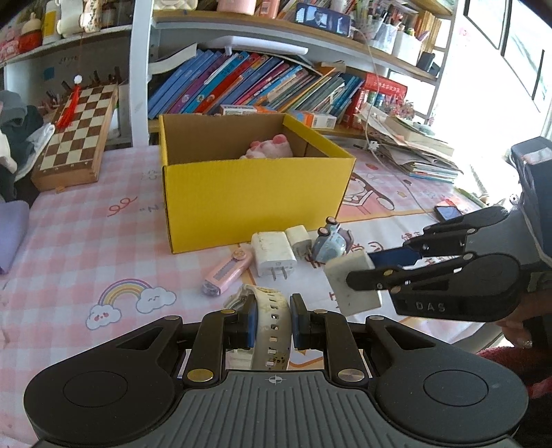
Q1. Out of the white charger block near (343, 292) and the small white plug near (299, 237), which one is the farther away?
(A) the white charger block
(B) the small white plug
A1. (B)

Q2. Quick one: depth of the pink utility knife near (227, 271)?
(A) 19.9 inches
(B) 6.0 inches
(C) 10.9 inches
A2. (C)

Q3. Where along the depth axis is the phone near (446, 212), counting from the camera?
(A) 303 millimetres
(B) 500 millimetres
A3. (B)

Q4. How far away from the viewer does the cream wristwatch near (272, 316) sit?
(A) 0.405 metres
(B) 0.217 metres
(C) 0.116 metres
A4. (C)

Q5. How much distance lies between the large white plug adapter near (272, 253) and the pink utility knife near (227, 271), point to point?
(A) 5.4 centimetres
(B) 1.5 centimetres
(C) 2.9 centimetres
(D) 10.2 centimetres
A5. (A)

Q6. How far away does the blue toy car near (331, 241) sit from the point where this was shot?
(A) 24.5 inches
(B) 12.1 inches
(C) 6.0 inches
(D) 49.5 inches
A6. (B)

